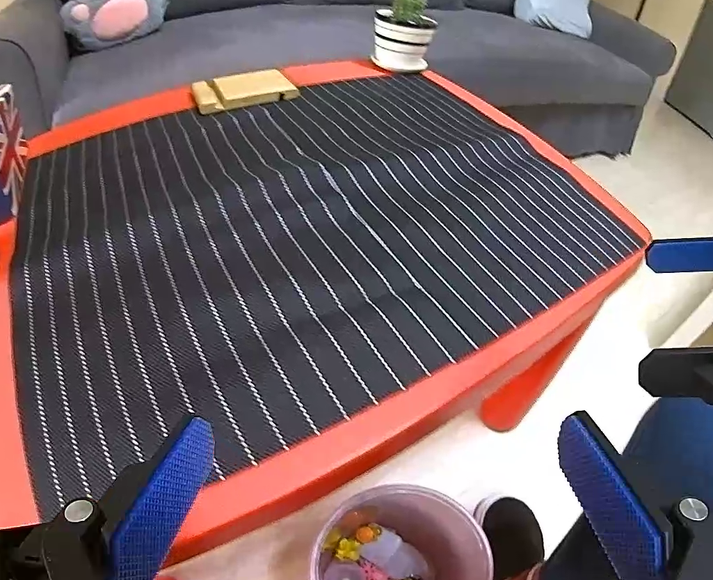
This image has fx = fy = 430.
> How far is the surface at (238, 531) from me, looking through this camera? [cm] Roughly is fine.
21
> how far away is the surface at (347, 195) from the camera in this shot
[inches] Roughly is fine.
15
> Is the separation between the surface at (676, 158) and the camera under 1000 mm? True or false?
False.
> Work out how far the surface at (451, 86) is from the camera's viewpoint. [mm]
605
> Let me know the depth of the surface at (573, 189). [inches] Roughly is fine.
18
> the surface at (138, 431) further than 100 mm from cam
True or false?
True.
